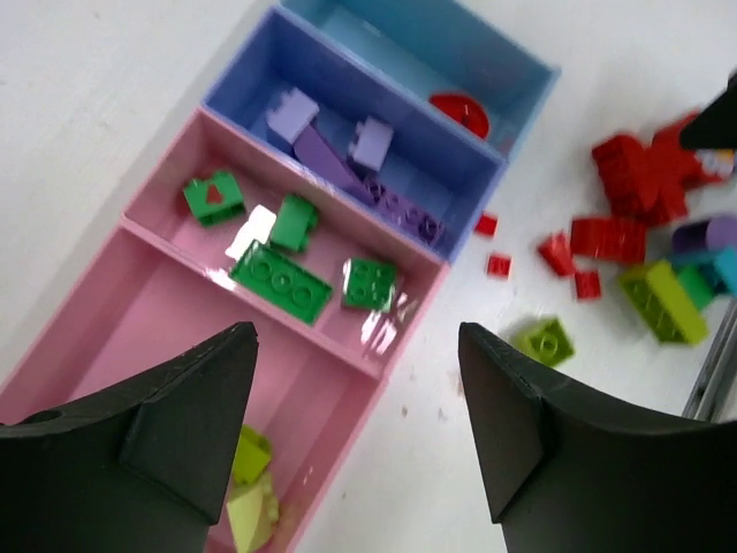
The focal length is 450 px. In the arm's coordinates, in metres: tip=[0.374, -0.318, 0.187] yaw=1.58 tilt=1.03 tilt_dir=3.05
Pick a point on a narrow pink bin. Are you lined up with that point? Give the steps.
Narrow pink bin: at (157, 290)
Going straight down, the gripper lands at: (331, 337)
Error right in the image ~ -0.110 m
Error up in the image ~ 0.031 m
Image right, in the arm's axes = (cos(yaw), sin(yaw)) = (cos(1.58), sin(1.58)) = (-0.009, 1.000)
Image up, in the arm's axes = (-sin(yaw), cos(yaw)) = (-1.000, -0.009)
Move = error right * image right + error up * image up = -0.110 * (-0.009, 1.000) + 0.031 * (-1.000, -0.009) = (-0.030, -0.110) m
New position = tip + move = (0.374, -0.318) + (-0.030, -0.110) = (0.344, -0.428) m
Length of the move = sqrt((-0.030)**2 + (-0.110)**2) = 0.114 m
Lined up (within 0.02 m)? 0.114 >= 0.02, so no
